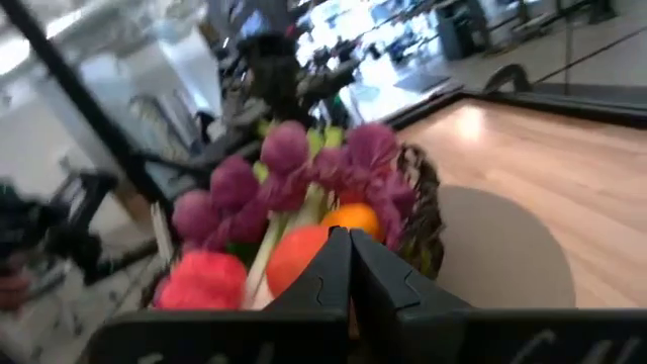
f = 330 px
**What's the distance to the spot at (x=580, y=246) from the camera position (mm)? Number only.**
275

**What's the distance to the spot at (x=18, y=160) from the camera position (mm)? Number only.**
4448

**What's the distance to the spot at (x=598, y=278) from the camera position (mm)? Number only.**
244

